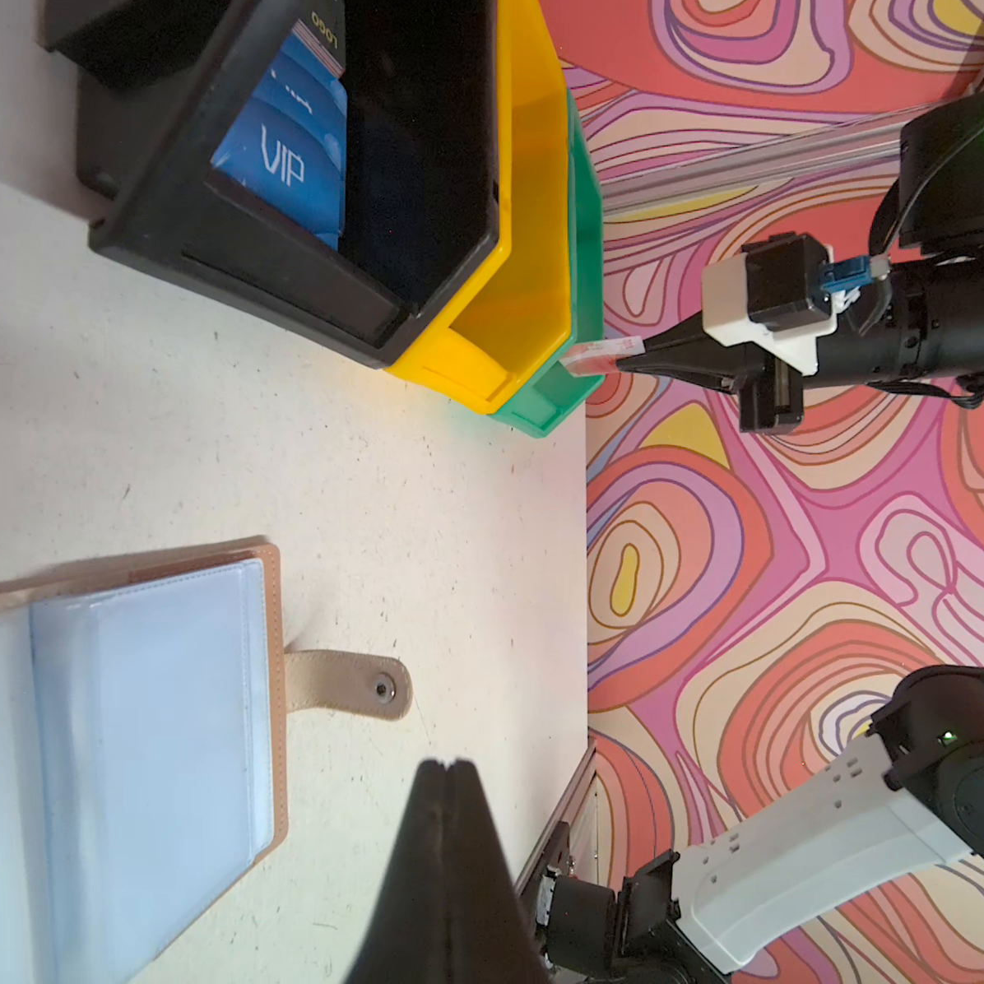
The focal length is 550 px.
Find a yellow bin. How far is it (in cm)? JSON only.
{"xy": [500, 327], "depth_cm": 32.9}
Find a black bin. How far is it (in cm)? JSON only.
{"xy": [171, 56], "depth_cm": 12.6}
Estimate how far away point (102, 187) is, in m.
0.143
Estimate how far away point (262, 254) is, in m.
0.152
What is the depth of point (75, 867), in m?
0.133
